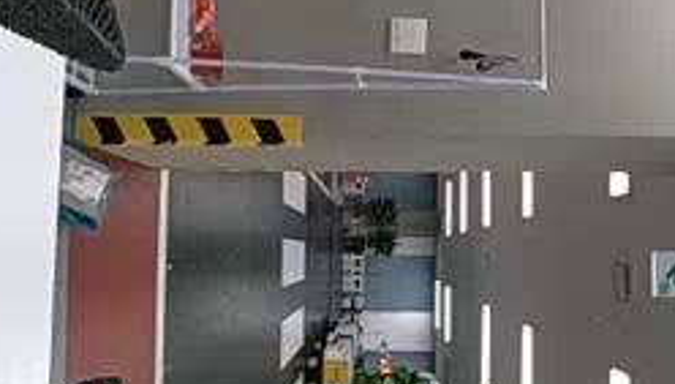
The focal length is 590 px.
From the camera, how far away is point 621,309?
3.833 metres

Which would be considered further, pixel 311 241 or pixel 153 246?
pixel 311 241

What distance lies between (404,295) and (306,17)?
31.781 feet

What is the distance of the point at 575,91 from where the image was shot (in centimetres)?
197.8

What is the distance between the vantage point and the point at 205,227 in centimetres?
382.9

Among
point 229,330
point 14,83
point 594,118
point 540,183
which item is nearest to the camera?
point 14,83

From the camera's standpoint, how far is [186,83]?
81.39 inches

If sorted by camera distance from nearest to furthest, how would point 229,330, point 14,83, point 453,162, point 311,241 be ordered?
1. point 14,83
2. point 453,162
3. point 229,330
4. point 311,241

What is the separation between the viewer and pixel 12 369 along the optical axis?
43.5cm

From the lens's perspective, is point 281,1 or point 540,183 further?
point 540,183

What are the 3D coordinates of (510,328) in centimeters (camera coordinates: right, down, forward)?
(213.6, 168.6, 712.7)

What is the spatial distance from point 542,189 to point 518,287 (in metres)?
1.469

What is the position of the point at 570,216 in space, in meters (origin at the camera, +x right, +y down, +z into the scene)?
(1.998, 0.213, 4.977)

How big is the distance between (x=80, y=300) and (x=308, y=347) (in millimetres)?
7083

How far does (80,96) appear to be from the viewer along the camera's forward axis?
6.898 feet

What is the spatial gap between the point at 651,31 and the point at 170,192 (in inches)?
93.46

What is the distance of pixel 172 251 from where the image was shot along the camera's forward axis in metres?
3.230

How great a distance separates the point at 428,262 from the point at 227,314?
24.168 ft

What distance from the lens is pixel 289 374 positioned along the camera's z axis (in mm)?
7235

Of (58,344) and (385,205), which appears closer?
(58,344)

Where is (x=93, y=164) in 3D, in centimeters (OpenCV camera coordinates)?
(-80.2, -8.7, 197.7)

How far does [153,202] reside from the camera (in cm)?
296.7

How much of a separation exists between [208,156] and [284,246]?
4433mm
